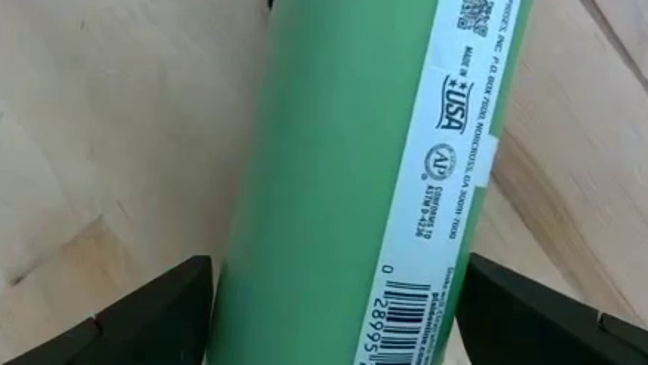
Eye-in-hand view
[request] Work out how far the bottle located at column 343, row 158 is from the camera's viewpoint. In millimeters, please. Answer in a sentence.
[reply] Looking through the camera, the bottle located at column 343, row 158 is about 79 millimeters away.
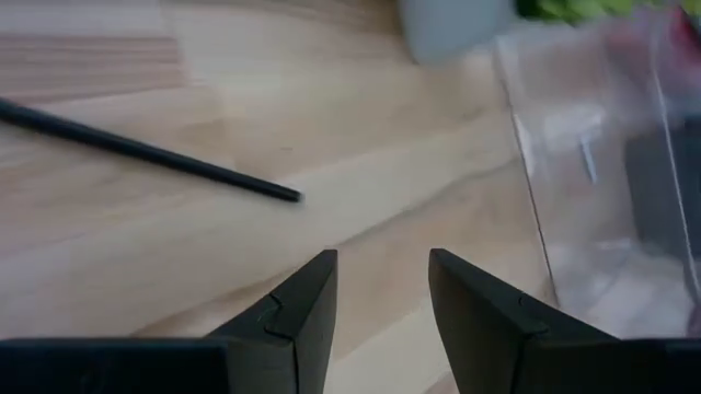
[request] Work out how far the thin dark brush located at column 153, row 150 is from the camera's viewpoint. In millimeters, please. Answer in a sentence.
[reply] Looking through the camera, the thin dark brush located at column 153, row 150 is about 125 millimeters away.
